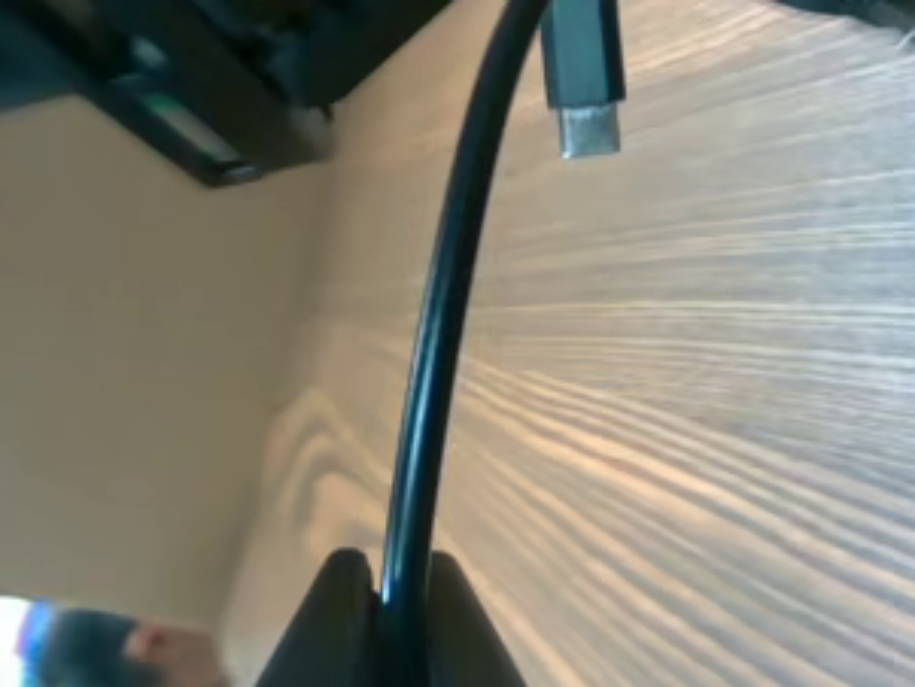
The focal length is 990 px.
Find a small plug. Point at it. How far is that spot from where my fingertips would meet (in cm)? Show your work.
Where the fingertips would meet: at (395, 597), depth: about 9.5 cm
Small plug: at (579, 22), depth: about 13.1 cm
Forward = object depth - fingertip depth = 13.1 - 9.5 = 3.6 cm
Right of the fingertips: about 2.4 cm
Down from the fingertips: about -6.3 cm
Total distance = sqrt(forward^2 + right^2 + down^2) = sqrt(3.6^2 + 2.4^2 + (-6.3)^2) = 7.6 cm
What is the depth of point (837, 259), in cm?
25.6
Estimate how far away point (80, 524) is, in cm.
82.2
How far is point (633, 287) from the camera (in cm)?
35.1
